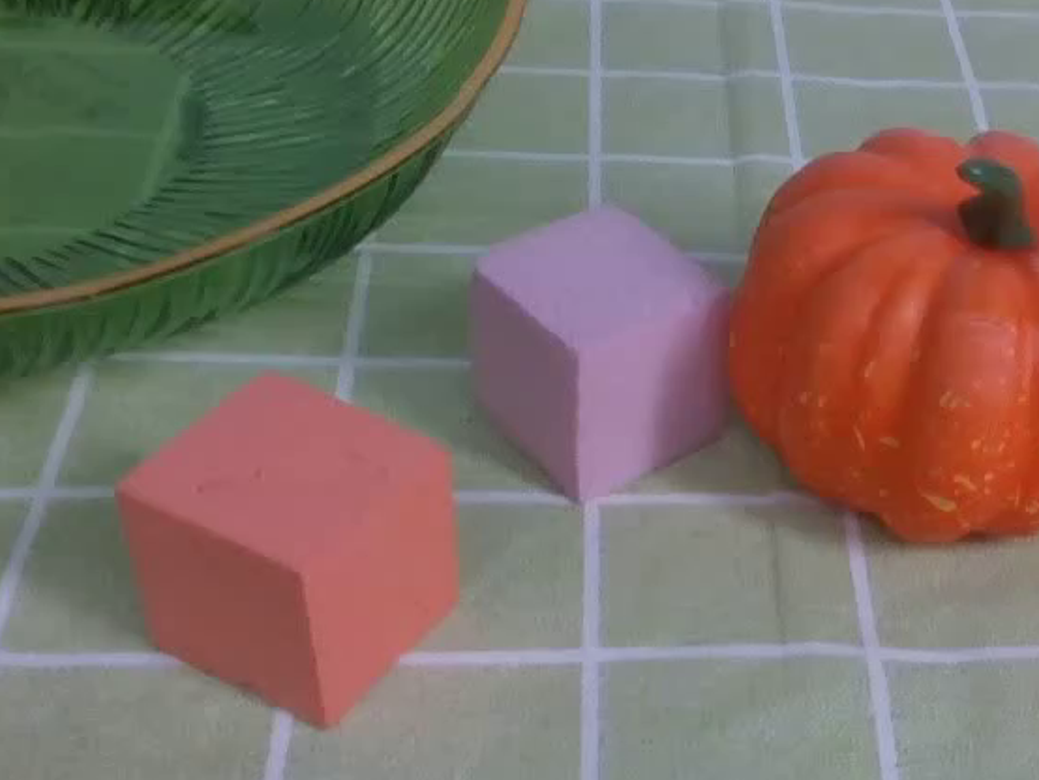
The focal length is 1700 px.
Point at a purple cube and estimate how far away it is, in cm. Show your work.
Location: (601, 344)
Opposite edges: (539, 227), (663, 465)
Size in pixels = √((663 - 539)² + (465 - 227)²) = 268 px
True size ≈ 4.9 cm
Depth = focal length · true size / size in pixels = 1700 · 4.9 / 268 = 31.1 cm
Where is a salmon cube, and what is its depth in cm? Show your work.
Location: (289, 540)
Opposite edges: (137, 465), (443, 618)
Size in pixels = √((443 - 137)² + (618 - 465)²) = 342 px
True size ≈ 5.4 cm
Depth = focal length · true size / size in pixels = 1700 · 5.4 / 342 = 26.8 cm
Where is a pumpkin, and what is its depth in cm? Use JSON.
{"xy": [959, 334], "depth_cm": 27.7}
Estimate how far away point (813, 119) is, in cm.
41.8
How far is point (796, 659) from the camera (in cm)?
28.9
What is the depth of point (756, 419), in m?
0.306
